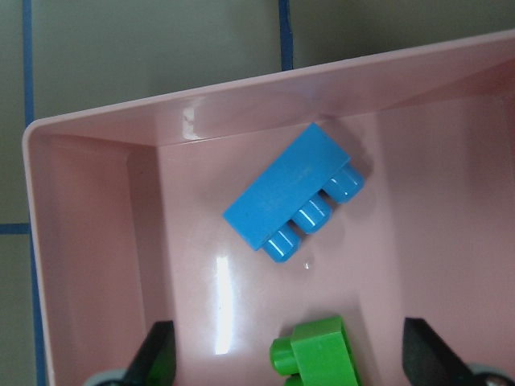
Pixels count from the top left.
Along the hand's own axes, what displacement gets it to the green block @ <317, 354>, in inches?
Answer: right: 1.2, down: 2.7, forward: 4.0
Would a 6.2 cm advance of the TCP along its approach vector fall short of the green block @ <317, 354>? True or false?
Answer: True.
